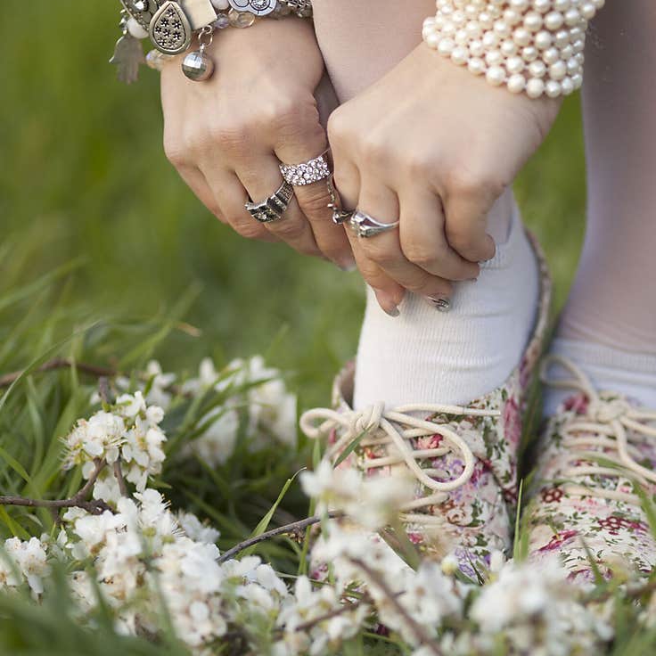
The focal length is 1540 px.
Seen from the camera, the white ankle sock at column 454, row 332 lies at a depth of 69.1 cm.
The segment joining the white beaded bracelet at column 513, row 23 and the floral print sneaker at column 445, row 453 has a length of 19.1 cm.
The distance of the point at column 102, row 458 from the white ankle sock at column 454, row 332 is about 16.4 cm.
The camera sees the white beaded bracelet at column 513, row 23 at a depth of 61.1 cm.
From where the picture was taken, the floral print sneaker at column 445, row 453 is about 68.0 cm away.
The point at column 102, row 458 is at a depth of 65.6 cm.
